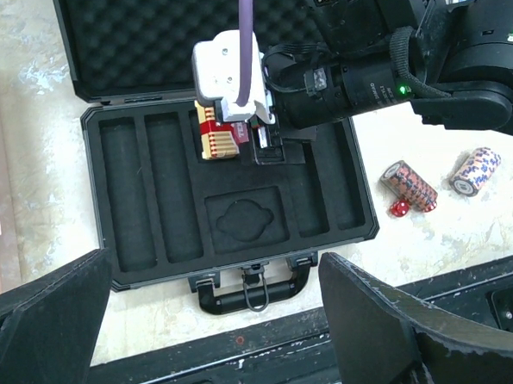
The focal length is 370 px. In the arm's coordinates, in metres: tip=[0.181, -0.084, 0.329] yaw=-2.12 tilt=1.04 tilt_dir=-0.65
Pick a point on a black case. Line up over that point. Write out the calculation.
Black case: at (200, 217)
Going straight down, the gripper lands at: (179, 264)
Offset right in the image ≈ 0.021 m
Offset up in the image ≈ 0.053 m
Image right, in the arm's axes = (cos(yaw), sin(yaw)) = (cos(-2.12), sin(-2.12)) = (-0.522, -0.853)
Image up, in the arm's axes = (-sin(yaw), cos(yaw)) = (0.853, -0.522)
Move = offset right · image right + offset up · image up = 0.021 · (-0.522, -0.853) + 0.053 · (0.853, -0.522) = (0.034, -0.046) m
New position = tip + move = (0.181, -0.084) + (0.034, -0.046) = (0.215, -0.130) m
Distance to move = √(0.034² + (-0.046)²) = 0.057 m
Already lined up (within 0.02 m)? 0.057 ≥ 0.02, so no
